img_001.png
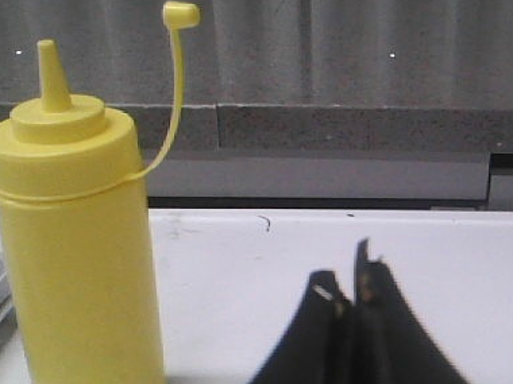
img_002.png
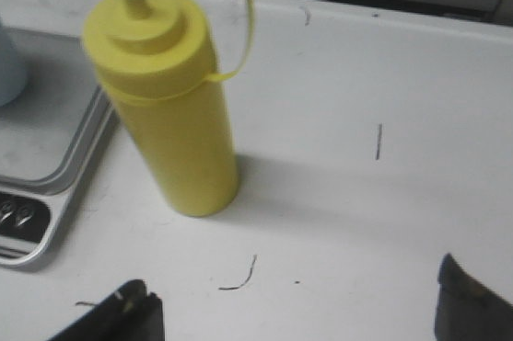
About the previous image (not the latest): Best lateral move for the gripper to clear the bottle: right.
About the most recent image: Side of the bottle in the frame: left.
